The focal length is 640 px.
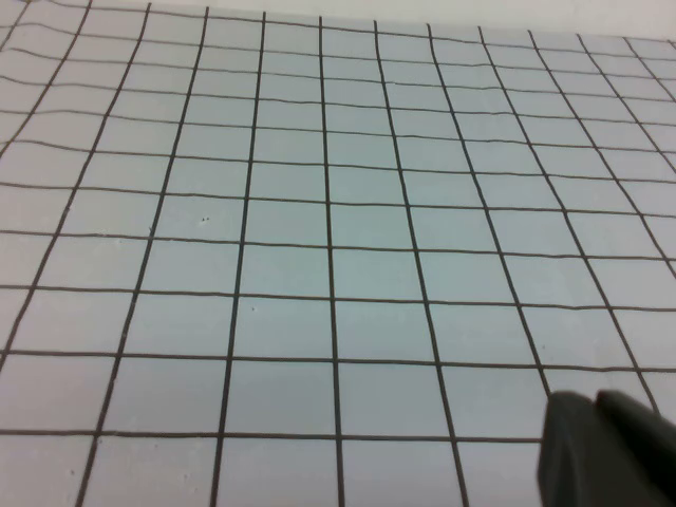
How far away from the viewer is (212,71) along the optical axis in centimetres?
52.4

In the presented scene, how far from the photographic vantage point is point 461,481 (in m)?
0.287

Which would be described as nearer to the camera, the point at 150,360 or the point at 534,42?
the point at 150,360

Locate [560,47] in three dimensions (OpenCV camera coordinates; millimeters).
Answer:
(226, -222, 650)

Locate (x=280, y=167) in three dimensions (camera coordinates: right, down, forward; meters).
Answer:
(-0.038, -0.069, 0.441)

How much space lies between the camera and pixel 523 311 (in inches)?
14.56

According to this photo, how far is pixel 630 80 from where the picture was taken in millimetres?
615

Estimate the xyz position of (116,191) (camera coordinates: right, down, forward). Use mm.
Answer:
(-136, -47, 399)

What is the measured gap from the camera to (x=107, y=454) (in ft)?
0.899

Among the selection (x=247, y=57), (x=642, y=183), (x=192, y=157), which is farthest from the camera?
(x=247, y=57)

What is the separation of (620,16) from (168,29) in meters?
0.460

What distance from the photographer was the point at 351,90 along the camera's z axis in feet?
1.747

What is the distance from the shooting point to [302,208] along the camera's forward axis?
0.412m

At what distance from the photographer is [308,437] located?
29.2 cm

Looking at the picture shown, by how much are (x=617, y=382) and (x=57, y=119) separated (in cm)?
39.2

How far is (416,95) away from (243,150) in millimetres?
172

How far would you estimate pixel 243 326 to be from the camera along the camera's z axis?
334 mm

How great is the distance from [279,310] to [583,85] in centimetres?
40.6

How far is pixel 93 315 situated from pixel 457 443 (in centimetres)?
19.1

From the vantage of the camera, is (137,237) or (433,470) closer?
(433,470)

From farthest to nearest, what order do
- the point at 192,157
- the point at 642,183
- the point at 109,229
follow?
the point at 642,183
the point at 192,157
the point at 109,229

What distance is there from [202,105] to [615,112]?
353 millimetres

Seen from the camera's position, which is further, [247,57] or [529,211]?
[247,57]
